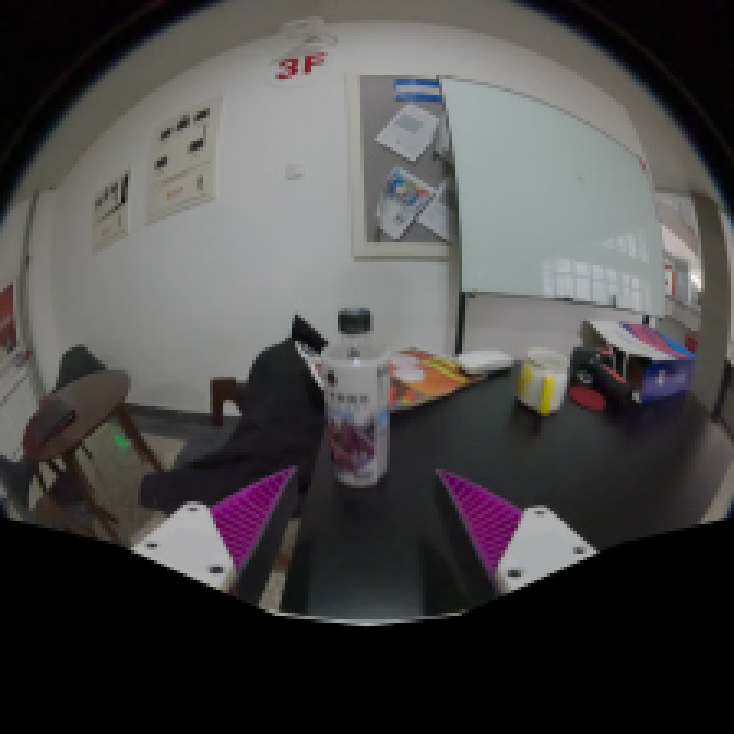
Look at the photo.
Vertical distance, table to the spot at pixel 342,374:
0.140 metres
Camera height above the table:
0.245 metres
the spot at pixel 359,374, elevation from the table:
0.140 metres
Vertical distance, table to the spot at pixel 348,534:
0.000 metres
